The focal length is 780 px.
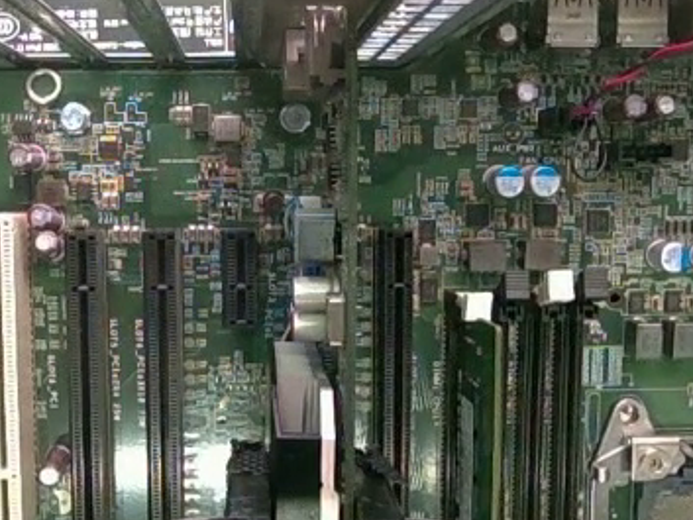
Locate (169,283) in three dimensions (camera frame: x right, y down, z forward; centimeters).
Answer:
(-4.8, 0.6, 20.5)

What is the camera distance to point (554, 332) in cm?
21.7

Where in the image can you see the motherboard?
[232, 163]

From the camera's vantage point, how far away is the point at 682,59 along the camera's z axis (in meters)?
0.214

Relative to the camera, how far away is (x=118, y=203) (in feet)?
0.660

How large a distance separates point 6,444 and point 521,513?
0.141 m

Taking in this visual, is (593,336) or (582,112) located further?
(593,336)

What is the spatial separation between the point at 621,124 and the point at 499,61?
37 mm

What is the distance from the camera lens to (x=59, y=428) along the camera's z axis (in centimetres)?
20.4

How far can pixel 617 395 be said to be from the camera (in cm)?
22.4

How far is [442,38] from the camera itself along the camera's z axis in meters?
0.169

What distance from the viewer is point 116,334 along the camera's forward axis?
205 millimetres

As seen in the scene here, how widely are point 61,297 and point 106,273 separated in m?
0.014

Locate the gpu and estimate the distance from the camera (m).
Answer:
(309,497), 0.128 m

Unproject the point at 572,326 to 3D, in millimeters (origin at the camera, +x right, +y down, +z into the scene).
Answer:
(61, 18, 218)

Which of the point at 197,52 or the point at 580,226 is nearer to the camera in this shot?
the point at 197,52

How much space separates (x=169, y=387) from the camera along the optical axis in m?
0.208

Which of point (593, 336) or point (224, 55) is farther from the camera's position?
point (593, 336)
